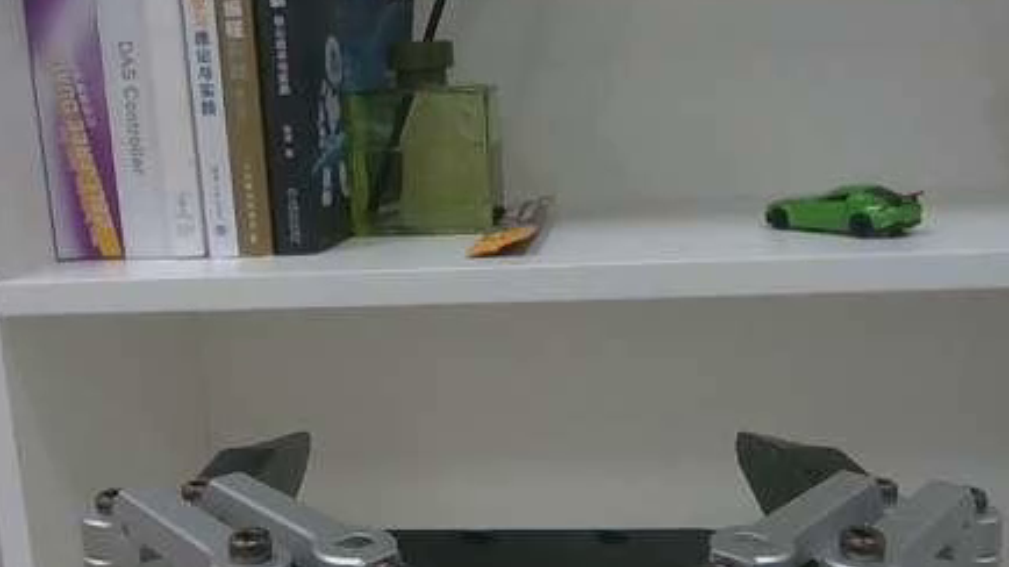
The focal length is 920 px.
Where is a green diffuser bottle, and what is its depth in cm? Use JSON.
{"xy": [424, 182], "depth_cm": 55.5}
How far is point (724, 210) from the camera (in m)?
0.597
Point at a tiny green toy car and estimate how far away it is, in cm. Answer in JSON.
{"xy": [854, 210], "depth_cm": 46.4}
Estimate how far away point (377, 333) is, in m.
0.710
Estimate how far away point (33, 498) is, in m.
0.505
